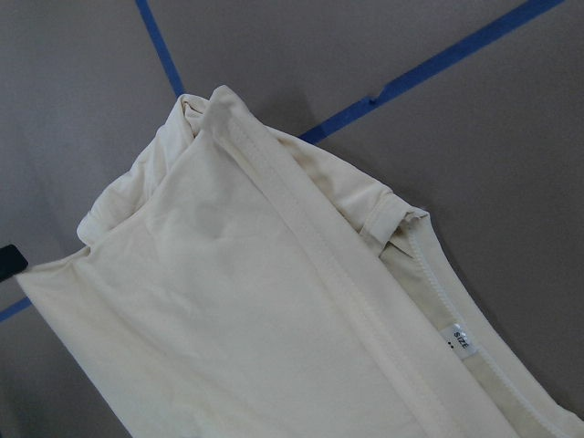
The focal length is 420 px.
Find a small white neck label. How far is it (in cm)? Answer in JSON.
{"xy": [454, 337], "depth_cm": 25.1}
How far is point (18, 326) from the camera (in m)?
0.438
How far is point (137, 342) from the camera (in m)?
0.338
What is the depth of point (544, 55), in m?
0.223
